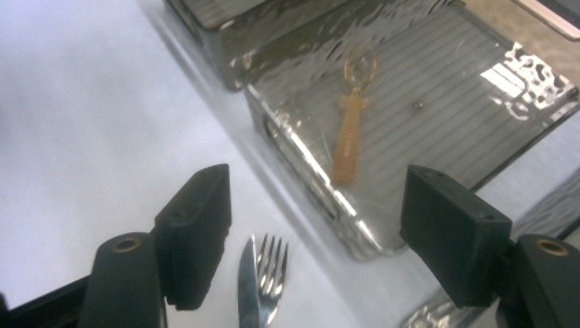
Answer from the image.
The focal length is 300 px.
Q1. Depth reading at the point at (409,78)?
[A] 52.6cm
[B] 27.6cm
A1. B

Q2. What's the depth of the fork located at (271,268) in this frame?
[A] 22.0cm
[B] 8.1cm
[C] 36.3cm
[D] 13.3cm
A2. A

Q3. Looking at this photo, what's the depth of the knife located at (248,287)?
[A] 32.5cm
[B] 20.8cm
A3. B

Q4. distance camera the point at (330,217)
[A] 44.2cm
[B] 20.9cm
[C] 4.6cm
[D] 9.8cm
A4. B

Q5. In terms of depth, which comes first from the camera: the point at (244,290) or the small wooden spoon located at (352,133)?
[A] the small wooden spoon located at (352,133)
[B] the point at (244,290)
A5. B

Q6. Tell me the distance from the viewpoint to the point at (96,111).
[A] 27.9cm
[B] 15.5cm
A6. A

